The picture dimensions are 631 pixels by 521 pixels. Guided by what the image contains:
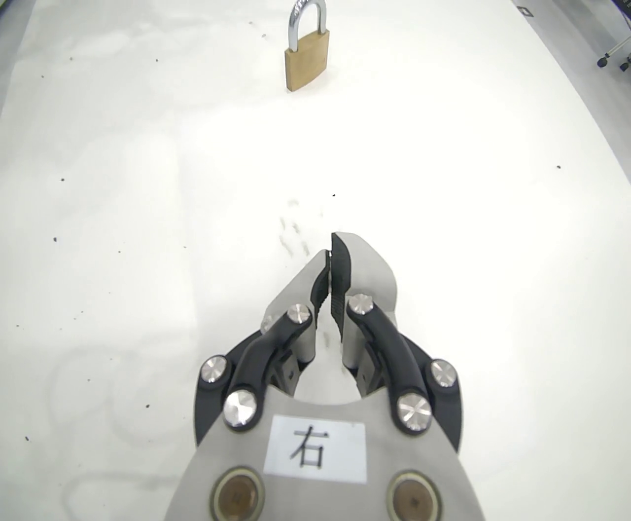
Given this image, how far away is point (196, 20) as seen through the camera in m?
0.21

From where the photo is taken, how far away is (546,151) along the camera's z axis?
202 millimetres

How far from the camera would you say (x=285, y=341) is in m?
0.07

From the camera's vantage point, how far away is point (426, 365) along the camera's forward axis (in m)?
0.07

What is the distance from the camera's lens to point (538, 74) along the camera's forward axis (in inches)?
9.01

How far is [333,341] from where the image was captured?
0.15 metres

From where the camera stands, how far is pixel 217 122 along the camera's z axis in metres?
0.18

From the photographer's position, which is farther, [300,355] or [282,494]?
[300,355]

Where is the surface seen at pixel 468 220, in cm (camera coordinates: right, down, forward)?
(11.0, -2.1, 17.6)

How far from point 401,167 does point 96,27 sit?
34.6cm

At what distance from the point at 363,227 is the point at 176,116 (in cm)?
17.5

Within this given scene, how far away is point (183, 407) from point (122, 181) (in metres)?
0.16

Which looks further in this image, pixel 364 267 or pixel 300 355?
pixel 364 267

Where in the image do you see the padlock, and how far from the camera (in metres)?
(307,54), 0.179 metres

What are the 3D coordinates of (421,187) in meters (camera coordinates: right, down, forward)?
(0.076, -0.046, 0.180)

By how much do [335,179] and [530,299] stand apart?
16.5cm

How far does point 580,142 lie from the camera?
21.0 cm

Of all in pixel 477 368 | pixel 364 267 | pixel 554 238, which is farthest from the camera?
pixel 554 238
